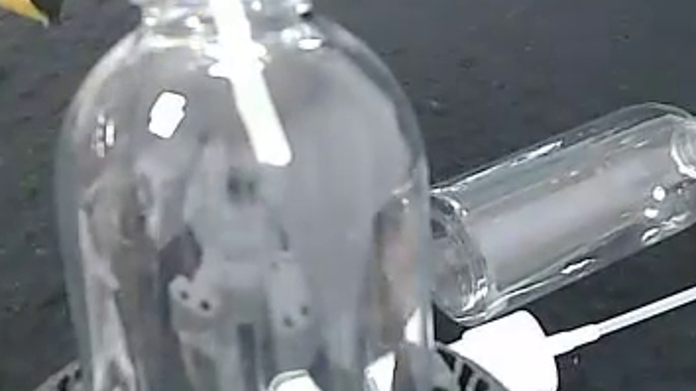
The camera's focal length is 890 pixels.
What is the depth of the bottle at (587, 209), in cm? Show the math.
Physical span ≈ 4.1 cm
Opposite edges: (556, 136), (610, 262)
Span in pixels = √((610 - 556)² + (262 - 136)²) = 137 px
Depth = focal length × physical span / span in pixels = 890 × 4.1 / 137 = 26.6 cm
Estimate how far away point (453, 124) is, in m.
0.323
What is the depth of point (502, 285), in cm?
24.5
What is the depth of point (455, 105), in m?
0.332
